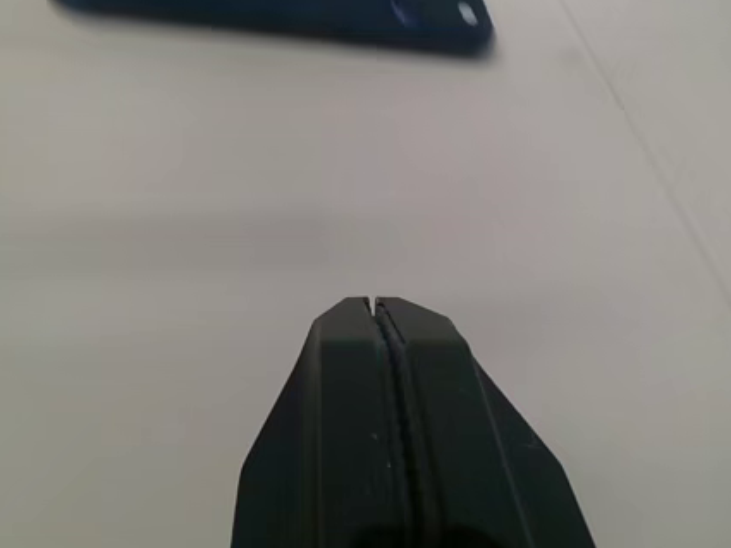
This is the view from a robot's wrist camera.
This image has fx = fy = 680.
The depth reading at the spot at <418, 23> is 23.9 cm.
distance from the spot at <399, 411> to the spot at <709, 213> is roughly 21.7 cm
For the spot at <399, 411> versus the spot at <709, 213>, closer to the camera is the spot at <399, 411>.
